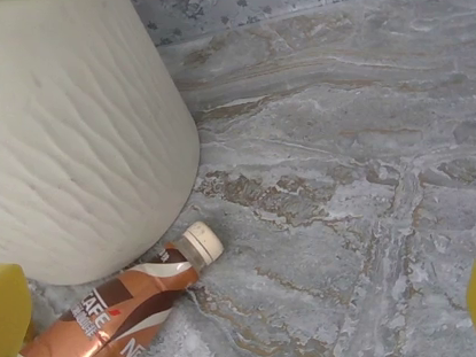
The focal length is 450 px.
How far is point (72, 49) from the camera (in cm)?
25.1
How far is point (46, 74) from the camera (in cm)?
23.8
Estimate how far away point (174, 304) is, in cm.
34.9
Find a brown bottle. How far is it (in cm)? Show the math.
Location: (110, 326)
Endpoints: (94, 289), (143, 349)
Apparent size = sqrt((143 - 94)**2 + (349 - 289)**2) = 77 px
Physical size ~ 5.4 cm
Depth = focal length * physical size / apparent size = 450 * 5.4 / 77 = 31.6 cm
